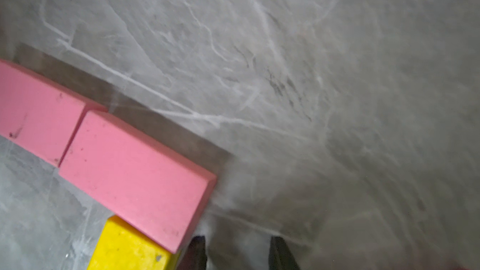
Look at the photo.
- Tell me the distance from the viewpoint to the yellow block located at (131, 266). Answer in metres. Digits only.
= 0.092
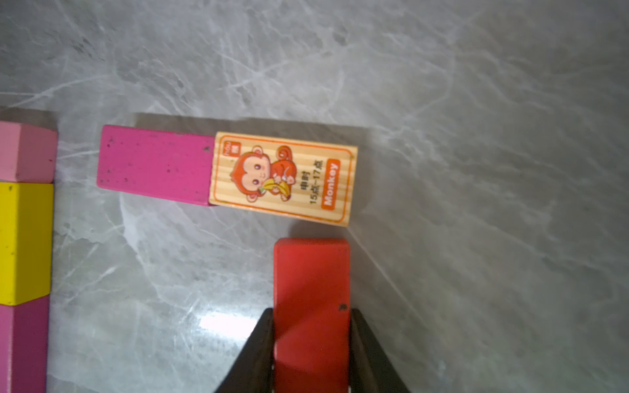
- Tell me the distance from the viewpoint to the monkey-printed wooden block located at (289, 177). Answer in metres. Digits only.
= 0.089
